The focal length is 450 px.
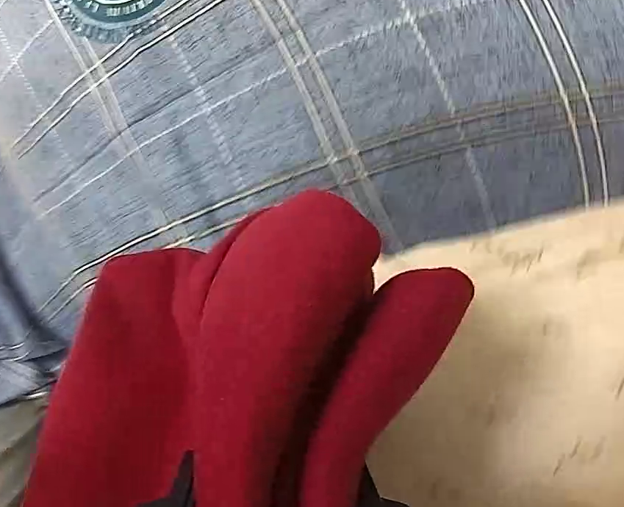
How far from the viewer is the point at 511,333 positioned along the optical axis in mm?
216

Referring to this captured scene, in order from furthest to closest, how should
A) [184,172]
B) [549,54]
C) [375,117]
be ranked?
[184,172] > [375,117] > [549,54]

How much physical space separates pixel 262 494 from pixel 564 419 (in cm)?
14.7

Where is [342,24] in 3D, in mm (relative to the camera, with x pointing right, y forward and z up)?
(21, 256, 144)

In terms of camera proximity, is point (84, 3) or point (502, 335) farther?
point (84, 3)

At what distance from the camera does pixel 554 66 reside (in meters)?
0.22

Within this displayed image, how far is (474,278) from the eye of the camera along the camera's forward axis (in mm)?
260

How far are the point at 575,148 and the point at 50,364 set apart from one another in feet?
1.78

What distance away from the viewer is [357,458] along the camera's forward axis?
0.09 metres

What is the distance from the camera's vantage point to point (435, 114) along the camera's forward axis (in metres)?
0.26

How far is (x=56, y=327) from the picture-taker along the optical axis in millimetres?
445

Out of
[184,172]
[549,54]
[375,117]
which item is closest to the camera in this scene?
[549,54]

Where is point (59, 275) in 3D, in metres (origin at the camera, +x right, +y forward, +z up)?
(-0.252, 0.404, -0.014)

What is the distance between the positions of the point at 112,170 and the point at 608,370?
36.5 cm

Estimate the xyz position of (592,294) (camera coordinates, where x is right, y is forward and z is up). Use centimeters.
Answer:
(14.9, 20.6, -1.4)

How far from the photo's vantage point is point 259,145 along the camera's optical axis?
0.30 m

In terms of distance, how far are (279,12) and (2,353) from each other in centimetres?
46.0

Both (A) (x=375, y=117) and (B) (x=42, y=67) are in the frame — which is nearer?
(A) (x=375, y=117)

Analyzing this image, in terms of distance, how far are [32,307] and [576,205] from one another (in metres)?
0.53

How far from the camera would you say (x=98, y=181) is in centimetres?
35.4

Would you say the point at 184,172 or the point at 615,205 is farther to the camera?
the point at 184,172

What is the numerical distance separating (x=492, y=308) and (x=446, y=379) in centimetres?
5.1

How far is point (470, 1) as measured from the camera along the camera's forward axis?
0.733 feet
